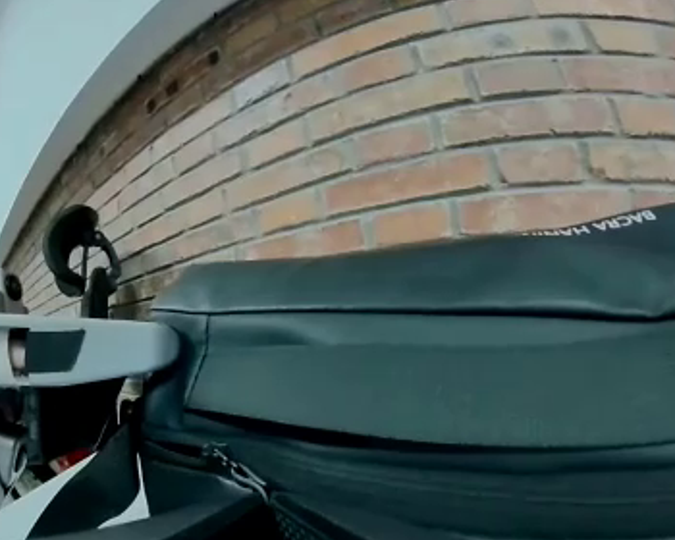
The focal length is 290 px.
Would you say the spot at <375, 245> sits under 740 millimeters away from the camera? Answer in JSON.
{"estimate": true}
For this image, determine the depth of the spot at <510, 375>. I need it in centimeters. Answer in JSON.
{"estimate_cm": 9.2}
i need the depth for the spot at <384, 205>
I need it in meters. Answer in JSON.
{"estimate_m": 0.423}
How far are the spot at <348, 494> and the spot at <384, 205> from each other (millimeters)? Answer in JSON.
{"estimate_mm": 382}
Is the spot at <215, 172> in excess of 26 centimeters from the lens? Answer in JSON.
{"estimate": true}
